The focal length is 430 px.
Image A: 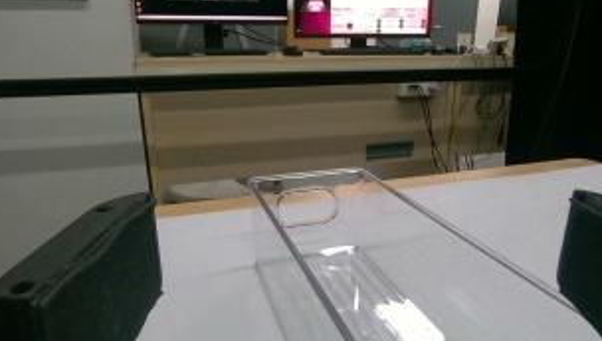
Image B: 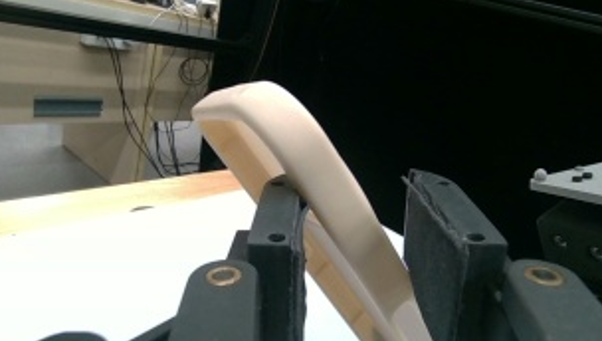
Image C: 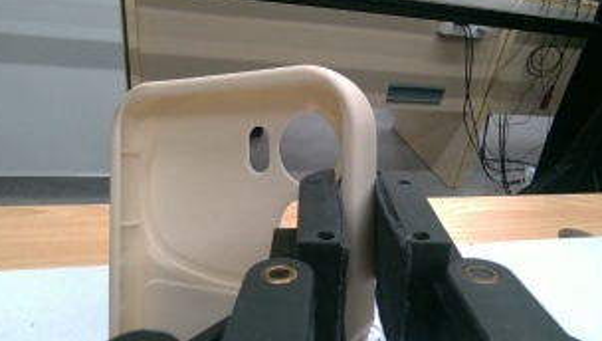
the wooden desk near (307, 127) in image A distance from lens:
160 cm
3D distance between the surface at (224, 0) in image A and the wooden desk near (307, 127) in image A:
65 cm
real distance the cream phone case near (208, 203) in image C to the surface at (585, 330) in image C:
28 cm
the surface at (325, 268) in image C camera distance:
7 cm
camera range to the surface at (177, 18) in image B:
156 cm
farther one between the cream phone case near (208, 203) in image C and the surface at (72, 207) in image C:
the surface at (72, 207) in image C
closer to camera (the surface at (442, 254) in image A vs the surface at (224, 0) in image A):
the surface at (442, 254) in image A
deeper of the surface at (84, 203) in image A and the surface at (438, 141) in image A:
the surface at (438, 141) in image A
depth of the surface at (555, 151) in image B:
108 cm
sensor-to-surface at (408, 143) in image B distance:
137 cm
